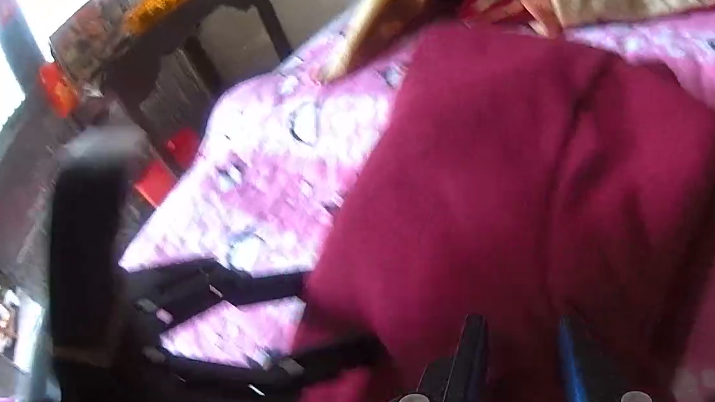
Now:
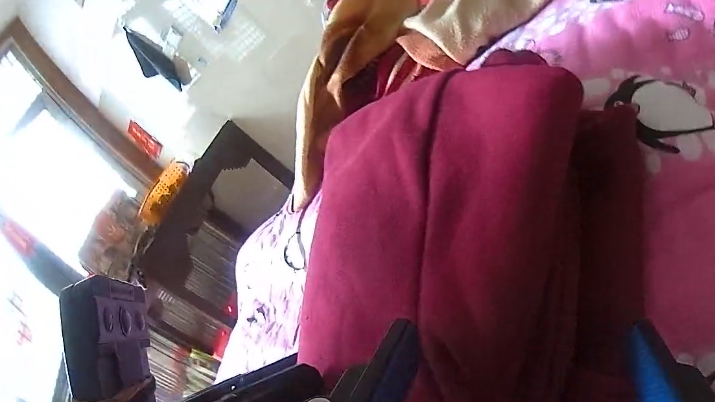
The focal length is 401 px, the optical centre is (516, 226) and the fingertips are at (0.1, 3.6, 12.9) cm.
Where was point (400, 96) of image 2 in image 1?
[544, 46]
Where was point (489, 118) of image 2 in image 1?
[648, 122]
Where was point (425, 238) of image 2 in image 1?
[556, 192]
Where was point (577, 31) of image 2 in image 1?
[696, 67]
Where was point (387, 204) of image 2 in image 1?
[515, 141]
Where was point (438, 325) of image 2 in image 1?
[567, 278]
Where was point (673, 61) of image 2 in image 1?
out of view
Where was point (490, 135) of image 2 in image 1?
[647, 137]
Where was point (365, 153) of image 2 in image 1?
[495, 80]
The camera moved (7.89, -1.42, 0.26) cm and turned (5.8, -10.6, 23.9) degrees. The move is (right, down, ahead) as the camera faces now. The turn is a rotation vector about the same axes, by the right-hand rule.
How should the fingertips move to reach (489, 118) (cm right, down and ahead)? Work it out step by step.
Match in image 1: (648, 122)
Lens distortion: small
Without the rotation = (648, 122) rotated by (-5.8, 10.6, -23.9) degrees = (680, 96)
Parallax in x = 680 - 489 = 191 px
Pixels from centre = 680 - 516 = 164 px
Depth = (focal length * move right - pixels from centre * move ahead) / parallax = (401 * 7.89 - 164 * 0.26) / 191 = (3163.89 - 42.64) / 191 = 3121.25 / 191 = 16.3 cm
Right of the camera = (x - centre x) * depth / focal length = (489 - 516) * 16.3 / 401 = -1.1 cm
Down from the camera = (y - centre y) * depth / focal length = (118 - 226) * 16.3 / 401 = -4.4 cm
Offset = (right, down, depth) - fingertips = (-1.1, -4.4, 16.3) - (0.1, 3.6, 12.9) = (-1.2, -8.0, 3.4) cm
Would closing now pinch that exact spot? no
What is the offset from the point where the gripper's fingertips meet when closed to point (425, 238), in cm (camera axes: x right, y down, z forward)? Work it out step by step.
Match in image 1: (556, 192)
Lens distortion: small
Without the rotation = (556, 192) rotated by (-5.8, 10.6, -23.9) degrees = (621, 202)
Parallax in x = 621 - 425 = 196 px
Pixels from centre = 621 - 516 = 105 px
Depth = (focal length * move right - pixels from centre * move ahead) / parallax = (401 * 7.89 - 105 * 0.26) / 196 = (3163.89 - 27.3) / 196 = 3136.59 / 196 = 16.0 cm
Right of the camera = (x - centre x) * depth / focal length = (425 - 516) * 16.0 / 401 = -3.6 cm
Down from the camera = (y - centre y) * depth / focal length = (238 - 226) * 16.0 / 401 = 0.5 cm
Offset = (right, down, depth) - fingertips = (-3.6, 0.5, 16.0) - (0.1, 3.6, 12.9) = (-3.7, -3.1, 3.1) cm
Would closing now pinch that exact spot? no
